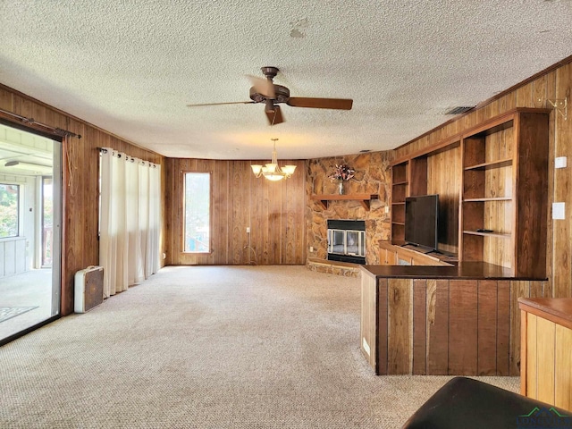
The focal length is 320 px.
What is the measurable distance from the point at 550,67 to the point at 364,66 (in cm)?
145

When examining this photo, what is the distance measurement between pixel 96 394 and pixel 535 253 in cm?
358

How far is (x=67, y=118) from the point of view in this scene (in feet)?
13.0

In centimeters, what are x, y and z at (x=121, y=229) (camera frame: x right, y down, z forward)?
(-265, 24, 515)

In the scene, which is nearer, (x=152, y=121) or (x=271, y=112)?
(x=271, y=112)

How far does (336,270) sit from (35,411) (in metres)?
5.11

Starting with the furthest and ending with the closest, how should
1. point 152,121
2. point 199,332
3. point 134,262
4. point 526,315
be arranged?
point 134,262 → point 152,121 → point 199,332 → point 526,315

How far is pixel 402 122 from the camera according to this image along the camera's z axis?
4.17 meters

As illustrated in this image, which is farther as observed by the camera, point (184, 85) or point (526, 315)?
point (184, 85)

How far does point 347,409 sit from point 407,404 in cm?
44

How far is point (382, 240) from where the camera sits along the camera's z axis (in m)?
5.97

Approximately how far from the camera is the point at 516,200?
2.65 meters

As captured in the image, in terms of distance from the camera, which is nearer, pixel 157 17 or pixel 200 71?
pixel 157 17

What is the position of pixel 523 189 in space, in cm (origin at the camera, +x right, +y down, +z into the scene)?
(197, -20, 264)

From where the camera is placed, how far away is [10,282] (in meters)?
5.76

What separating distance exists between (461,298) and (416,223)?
2.14 metres

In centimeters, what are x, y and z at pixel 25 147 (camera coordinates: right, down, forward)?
(-388, -101, 475)

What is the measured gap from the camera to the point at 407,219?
16.2 ft

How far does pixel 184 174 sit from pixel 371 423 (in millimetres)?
6592

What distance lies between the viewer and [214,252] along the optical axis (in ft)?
24.8

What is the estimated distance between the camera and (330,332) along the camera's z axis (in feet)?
11.3

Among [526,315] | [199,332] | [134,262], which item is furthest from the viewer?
[134,262]

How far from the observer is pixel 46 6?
1802 mm
